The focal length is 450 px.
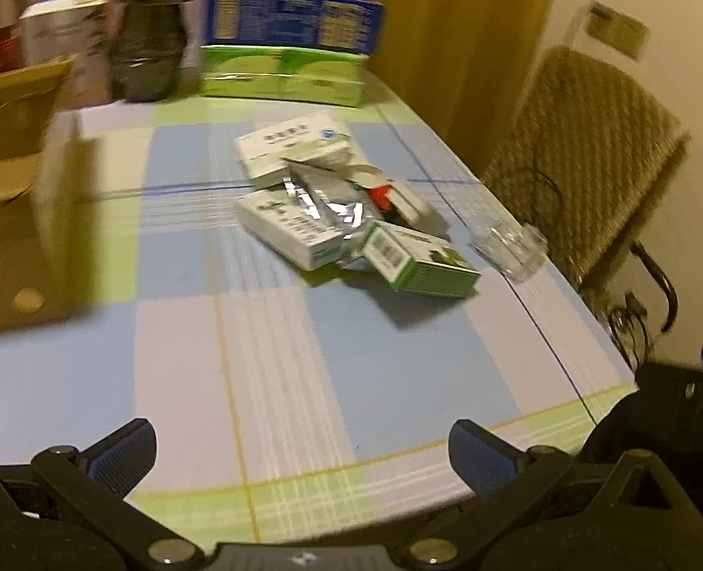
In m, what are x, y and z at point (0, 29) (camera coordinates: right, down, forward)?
(-0.508, -0.405, 0.434)

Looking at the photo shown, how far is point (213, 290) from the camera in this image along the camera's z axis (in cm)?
37.4

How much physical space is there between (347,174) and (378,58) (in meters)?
0.509

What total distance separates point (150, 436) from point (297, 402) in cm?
19.6

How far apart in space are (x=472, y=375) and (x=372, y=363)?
86 mm

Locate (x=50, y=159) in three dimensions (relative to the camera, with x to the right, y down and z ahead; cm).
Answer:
(-24.2, -10.8, 29.7)

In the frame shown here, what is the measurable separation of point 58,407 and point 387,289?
29.7 cm

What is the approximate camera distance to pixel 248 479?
260mm

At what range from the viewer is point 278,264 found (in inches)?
16.32

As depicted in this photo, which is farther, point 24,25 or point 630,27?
point 630,27

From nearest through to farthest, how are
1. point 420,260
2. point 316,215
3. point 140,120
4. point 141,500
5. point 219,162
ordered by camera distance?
point 141,500 < point 420,260 < point 316,215 < point 219,162 < point 140,120

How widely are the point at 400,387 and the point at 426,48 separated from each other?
2.815ft

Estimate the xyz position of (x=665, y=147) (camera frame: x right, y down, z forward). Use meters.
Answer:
(0.610, -0.272, 0.678)

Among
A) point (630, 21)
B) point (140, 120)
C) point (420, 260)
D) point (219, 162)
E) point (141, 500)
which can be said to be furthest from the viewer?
point (630, 21)

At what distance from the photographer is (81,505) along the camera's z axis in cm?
6.3

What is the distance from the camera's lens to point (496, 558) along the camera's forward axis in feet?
0.181

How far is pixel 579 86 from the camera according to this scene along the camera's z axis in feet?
2.769

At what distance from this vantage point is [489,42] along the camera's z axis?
3.133 ft

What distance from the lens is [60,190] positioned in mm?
341

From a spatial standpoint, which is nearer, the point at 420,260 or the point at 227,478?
the point at 227,478

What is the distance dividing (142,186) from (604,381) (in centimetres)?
53.9

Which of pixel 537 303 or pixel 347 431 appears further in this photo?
pixel 537 303

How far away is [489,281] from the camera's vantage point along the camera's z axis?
45.8 cm
